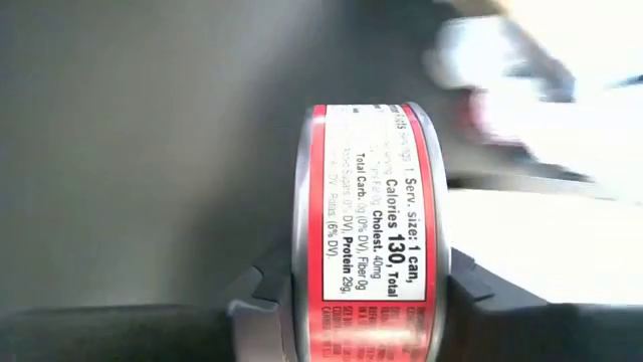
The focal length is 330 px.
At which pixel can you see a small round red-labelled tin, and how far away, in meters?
[367,217], 0.067 meters

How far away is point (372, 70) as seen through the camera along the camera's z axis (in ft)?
1.230

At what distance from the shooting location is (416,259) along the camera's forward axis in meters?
0.064

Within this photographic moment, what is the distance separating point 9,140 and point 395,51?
371 millimetres

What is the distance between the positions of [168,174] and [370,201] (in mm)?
258

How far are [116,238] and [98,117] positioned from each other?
3.93 inches

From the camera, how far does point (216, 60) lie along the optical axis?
30.5cm

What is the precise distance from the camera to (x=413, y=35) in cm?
39.9

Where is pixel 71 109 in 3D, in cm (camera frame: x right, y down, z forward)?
(-20.3, -5.7, 25.6)

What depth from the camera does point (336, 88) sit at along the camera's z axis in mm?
352

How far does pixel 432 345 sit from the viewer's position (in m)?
0.069

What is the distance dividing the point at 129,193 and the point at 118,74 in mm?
100

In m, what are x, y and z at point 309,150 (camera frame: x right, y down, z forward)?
(-0.004, -0.007, 0.076)

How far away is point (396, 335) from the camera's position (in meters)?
0.066

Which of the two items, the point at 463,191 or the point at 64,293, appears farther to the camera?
the point at 64,293

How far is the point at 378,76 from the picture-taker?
0.377 meters

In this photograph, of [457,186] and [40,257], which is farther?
[40,257]

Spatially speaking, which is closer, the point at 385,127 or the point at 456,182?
the point at 385,127
